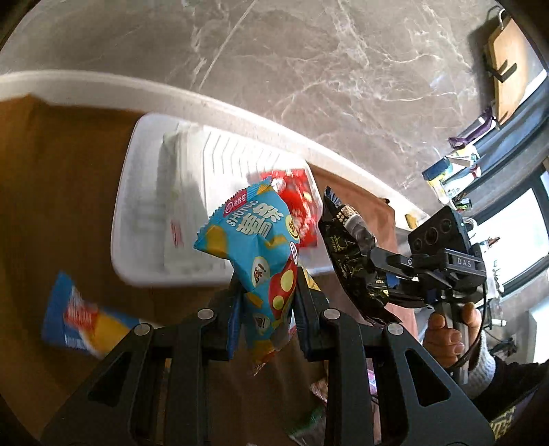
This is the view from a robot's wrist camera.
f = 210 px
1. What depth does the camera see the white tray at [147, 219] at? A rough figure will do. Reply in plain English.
The white tray at [147, 219] is at a depth of 19 centimeters.
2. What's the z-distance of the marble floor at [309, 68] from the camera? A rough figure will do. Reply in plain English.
The distance between the lens and the marble floor at [309, 68] is 23 centimeters.
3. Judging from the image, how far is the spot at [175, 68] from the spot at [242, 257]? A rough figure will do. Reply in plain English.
Measured in 3D, the distance from the spot at [175, 68] to the spot at [242, 257] is 25 centimeters.
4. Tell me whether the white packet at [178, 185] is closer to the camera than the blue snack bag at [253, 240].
No.
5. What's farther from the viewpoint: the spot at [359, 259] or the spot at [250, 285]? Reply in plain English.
As for the spot at [359, 259] and the spot at [250, 285], the farther away is the spot at [359, 259].
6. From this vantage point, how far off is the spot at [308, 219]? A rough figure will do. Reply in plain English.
The spot at [308, 219] appears at a camera distance of 27 centimeters.
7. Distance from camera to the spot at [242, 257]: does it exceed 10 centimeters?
No.
